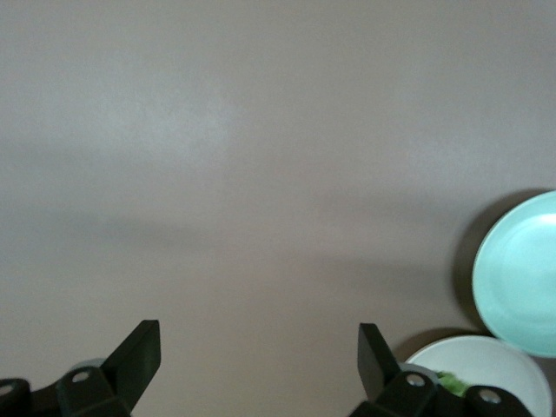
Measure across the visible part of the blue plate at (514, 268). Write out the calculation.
True size ~ 16.5 cm
Opposite edges: (514, 208), (514, 345)
Apparent size = 345 - 208 = 137 px
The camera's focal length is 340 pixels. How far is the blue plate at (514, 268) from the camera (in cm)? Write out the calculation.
Depth = focal length * true size / apparent size = 340 * 16.5 / 137 = 40.9 cm
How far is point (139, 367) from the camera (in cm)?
13.0
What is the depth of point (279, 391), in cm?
44.3
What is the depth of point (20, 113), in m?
0.402
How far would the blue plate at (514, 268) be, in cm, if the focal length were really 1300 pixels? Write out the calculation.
Depth = focal length * true size / apparent size = 1300 * 16.5 / 137 = 156.6 cm
